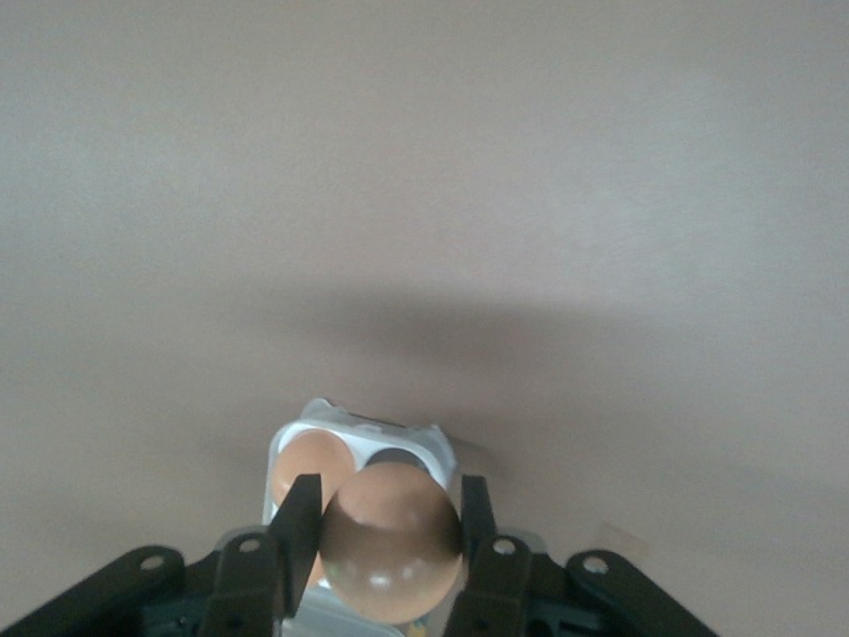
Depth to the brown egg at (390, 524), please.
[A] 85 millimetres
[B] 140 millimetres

B

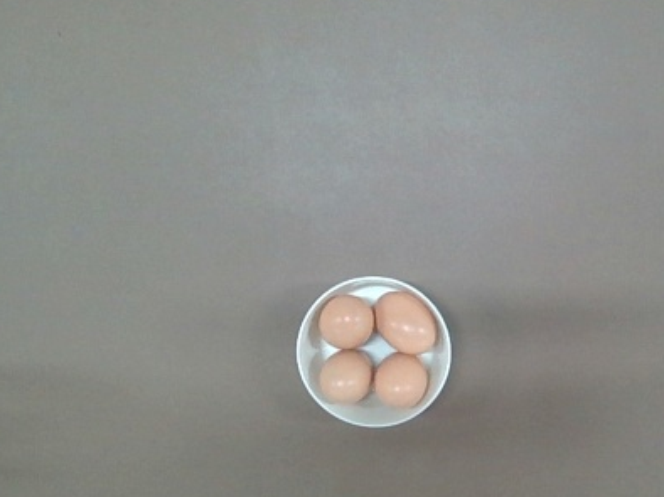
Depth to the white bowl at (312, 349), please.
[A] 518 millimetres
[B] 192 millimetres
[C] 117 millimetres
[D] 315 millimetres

A

